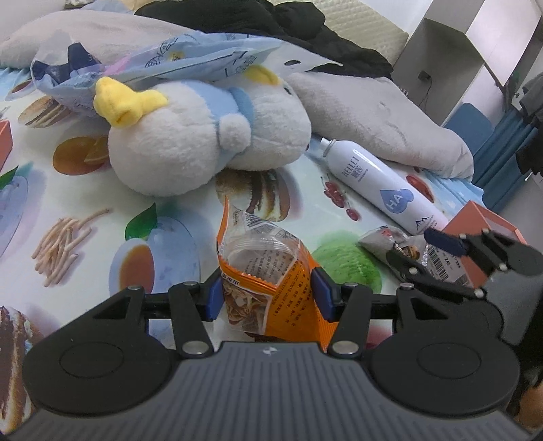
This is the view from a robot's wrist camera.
How far is pixel x=335, y=297 from where the picture was taken in centimetres? about 10.5 cm
I'd like the distance from the camera to the orange snack packet near x=268, y=271. Give it in centimetres. about 13.8 cm
depth check: the white plush toy near x=203, y=136 beyond pixel x=236, y=403? (Y/N) Y
Pixel x=353, y=52 vs pixel x=482, y=265, which is nearer the lens? pixel x=482, y=265
Pixel x=200, y=179 — depth in centimetres? about 19.1 cm
Is pixel x=222, y=265 located more distant from the camera compared to pixel x=211, y=126? (Y/N) N
How much is the distance from the orange snack packet near x=268, y=271 to the white plush toy near x=203, y=136 in centimetres? about 10.2 cm
